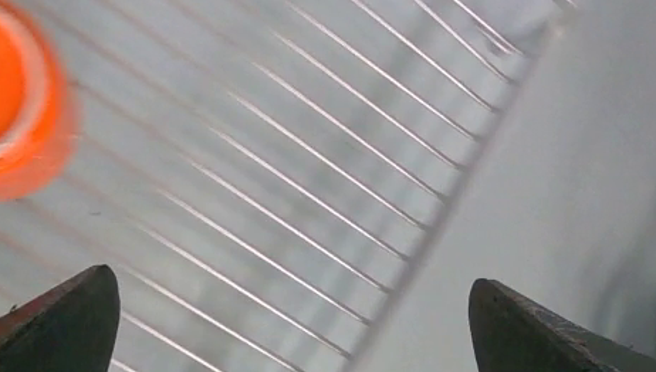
Query: farther from camera: point (476, 234) or point (118, 145)? Answer in a sentence.
Result: Point (476, 234) sits farther back.
Query: farther from camera: point (44, 24) or point (73, 348)? Answer in a sentence.
Result: Point (44, 24) sits farther back.
Query: farther from camera: point (324, 53) or point (83, 210)? Answer in a sentence.
Result: Point (324, 53) sits farther back.
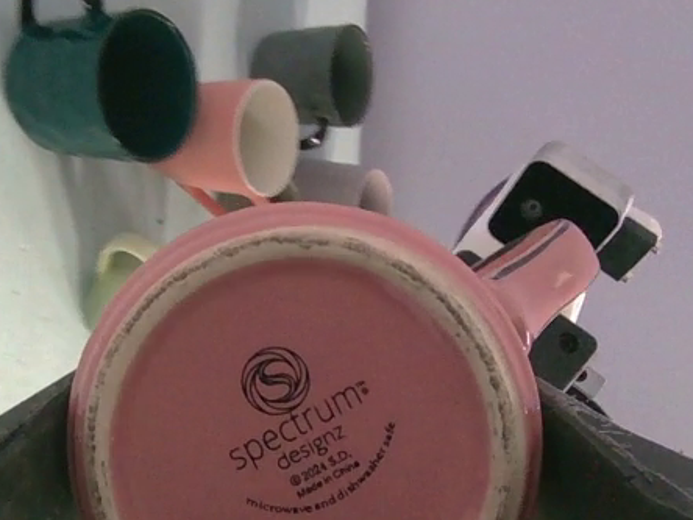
Query: farther from camera: point (447, 261) or point (409, 103)? Answer in a sentence.
Result: Point (409, 103) sits farther back.
Query: farther from camera: point (64, 60) or point (353, 281)? Answer in a sentence.
Result: Point (64, 60) sits farther back.
Query: farther from camera: point (522, 389) or point (459, 206)? Answer in a sentence.
Result: Point (459, 206) sits farther back.
